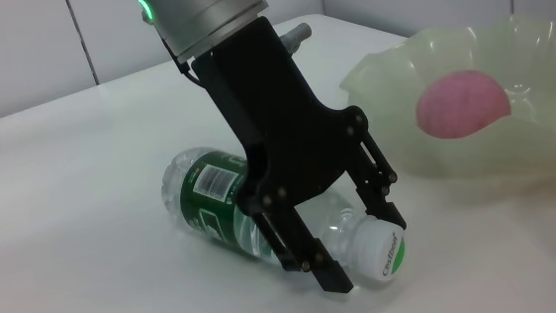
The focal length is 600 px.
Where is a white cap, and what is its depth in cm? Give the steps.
Location: (376, 254)
Edges: (367, 276), (388, 223)
Apparent size = √((388 - 367)² + (276 - 223)²) = 57 px
Real size ≈ 3.2 cm
Distance from the camera = focal length · real size / apparent size = 600 · 3.2 / 57 = 33.7 cm
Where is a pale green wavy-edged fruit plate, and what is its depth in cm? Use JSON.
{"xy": [512, 51], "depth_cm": 53.0}
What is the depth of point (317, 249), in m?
0.316
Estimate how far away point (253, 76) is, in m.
0.291
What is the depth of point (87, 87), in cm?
83.5
